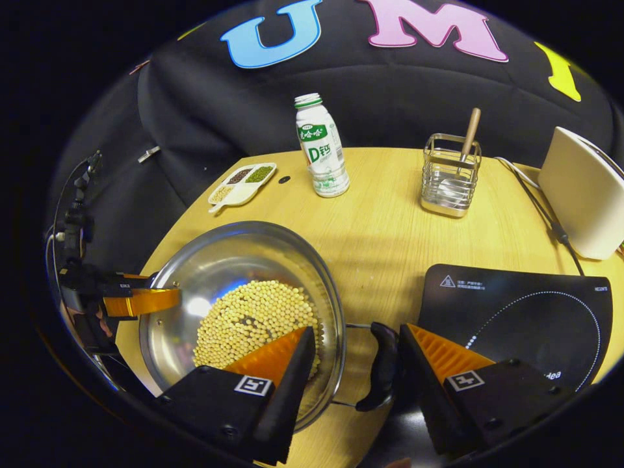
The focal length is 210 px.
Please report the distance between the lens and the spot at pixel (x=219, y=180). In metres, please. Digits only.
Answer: 0.618
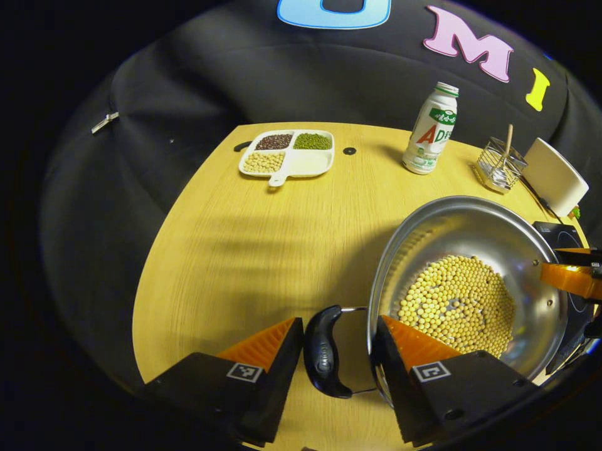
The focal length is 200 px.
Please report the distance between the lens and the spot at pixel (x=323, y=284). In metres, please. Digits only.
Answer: 0.195
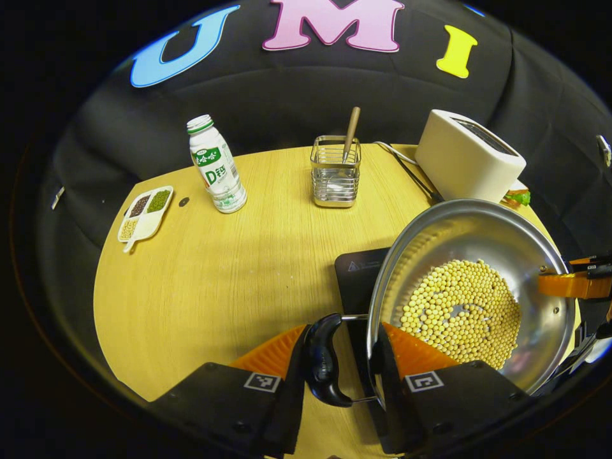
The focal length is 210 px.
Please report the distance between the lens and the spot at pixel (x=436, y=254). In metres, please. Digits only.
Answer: 0.186
